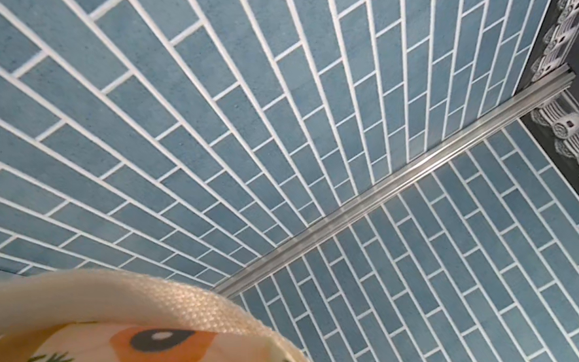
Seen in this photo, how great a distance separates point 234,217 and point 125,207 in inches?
7.66

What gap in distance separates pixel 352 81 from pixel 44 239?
44.1 centimetres

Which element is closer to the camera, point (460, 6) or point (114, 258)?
point (460, 6)

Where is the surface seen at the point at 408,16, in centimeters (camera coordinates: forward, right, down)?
(56.8, 14.6, -17.9)

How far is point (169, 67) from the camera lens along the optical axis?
0.466m

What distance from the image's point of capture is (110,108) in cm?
46.7

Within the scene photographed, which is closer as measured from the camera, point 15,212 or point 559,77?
point 15,212

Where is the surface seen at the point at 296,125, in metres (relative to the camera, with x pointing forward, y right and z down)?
(0.632, 0.010, -0.065)

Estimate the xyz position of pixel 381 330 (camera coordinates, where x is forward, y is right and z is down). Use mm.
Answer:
(816, 180, 277)

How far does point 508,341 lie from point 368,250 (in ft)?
1.004

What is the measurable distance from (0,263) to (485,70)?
759mm

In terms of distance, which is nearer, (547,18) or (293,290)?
(547,18)

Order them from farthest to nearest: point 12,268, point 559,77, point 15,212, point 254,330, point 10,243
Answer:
point 559,77
point 12,268
point 10,243
point 15,212
point 254,330

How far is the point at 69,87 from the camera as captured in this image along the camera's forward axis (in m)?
0.430

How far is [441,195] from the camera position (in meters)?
0.884

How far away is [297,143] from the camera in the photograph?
0.665m

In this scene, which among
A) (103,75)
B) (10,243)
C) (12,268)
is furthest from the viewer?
(12,268)

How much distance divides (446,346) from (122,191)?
61.1cm

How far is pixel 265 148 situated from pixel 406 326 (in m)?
0.432

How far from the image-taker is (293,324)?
86.5cm

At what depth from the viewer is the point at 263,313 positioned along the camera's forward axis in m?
0.890

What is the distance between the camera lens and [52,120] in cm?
44.8

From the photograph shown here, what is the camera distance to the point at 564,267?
2.537 ft
